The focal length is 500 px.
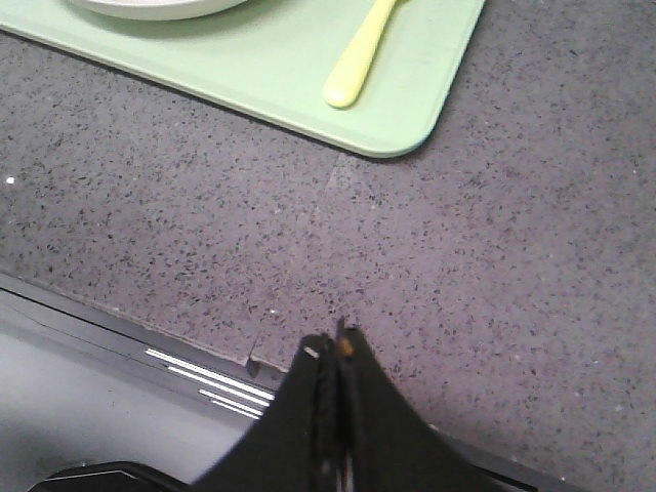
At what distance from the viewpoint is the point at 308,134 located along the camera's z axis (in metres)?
0.31

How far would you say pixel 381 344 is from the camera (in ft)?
0.85

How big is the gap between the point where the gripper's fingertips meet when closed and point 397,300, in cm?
15.8

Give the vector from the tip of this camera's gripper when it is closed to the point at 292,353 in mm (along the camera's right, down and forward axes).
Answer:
(-19, 29, 142)

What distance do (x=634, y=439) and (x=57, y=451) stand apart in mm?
1009

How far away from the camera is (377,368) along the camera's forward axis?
9.6 centimetres

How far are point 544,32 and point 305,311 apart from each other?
0.856 feet

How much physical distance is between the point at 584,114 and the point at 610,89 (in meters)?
0.03

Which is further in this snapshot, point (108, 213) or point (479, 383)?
point (108, 213)

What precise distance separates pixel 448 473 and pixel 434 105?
283 millimetres

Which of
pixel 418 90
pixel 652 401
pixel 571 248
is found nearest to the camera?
pixel 652 401

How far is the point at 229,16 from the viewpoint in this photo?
0.36 metres

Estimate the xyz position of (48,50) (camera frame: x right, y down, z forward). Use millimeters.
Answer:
(-187, -124, 345)

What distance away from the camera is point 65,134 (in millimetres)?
316

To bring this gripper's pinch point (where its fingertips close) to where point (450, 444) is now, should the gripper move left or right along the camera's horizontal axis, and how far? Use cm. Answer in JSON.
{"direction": "right", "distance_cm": 5.8}

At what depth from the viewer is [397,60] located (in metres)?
0.34

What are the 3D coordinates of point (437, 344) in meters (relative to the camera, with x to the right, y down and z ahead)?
(0.058, 0.057, 0.261)

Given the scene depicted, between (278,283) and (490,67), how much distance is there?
207mm

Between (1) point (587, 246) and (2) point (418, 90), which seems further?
(2) point (418, 90)

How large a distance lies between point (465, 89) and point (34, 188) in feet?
0.90

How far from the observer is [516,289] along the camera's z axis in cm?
27.4

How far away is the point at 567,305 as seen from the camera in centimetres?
27.0

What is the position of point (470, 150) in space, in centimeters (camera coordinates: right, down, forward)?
(9.1, -5.2, 31.3)

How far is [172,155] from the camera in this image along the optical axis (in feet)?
1.02

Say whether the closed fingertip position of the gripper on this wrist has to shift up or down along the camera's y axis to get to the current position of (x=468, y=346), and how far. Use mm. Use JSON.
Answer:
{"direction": "down", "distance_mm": 26}

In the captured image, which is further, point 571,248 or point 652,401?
point 571,248

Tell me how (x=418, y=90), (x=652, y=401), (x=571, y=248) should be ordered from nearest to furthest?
(x=652, y=401) → (x=571, y=248) → (x=418, y=90)
